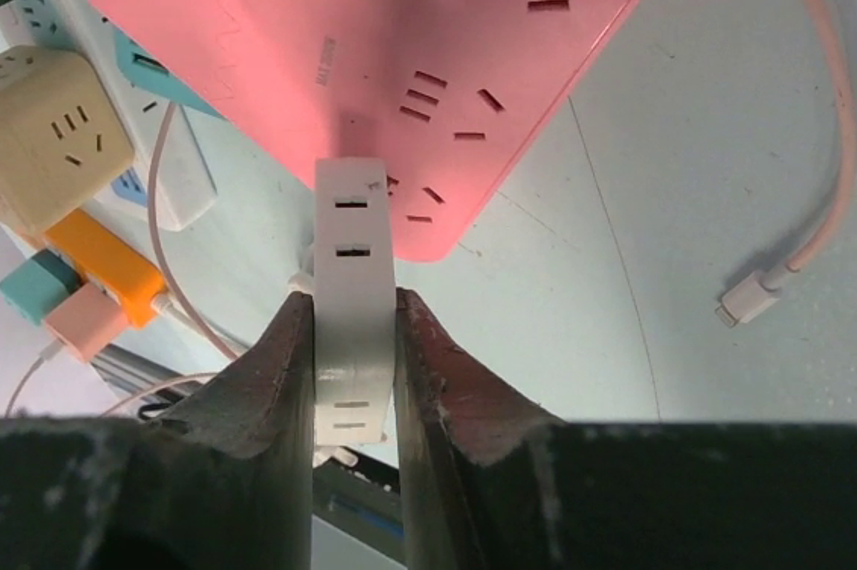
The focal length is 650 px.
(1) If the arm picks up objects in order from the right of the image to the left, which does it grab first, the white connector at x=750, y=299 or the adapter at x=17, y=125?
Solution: the white connector
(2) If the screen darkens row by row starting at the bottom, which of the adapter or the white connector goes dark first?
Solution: the white connector
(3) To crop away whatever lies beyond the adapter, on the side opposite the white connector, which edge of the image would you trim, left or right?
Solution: left
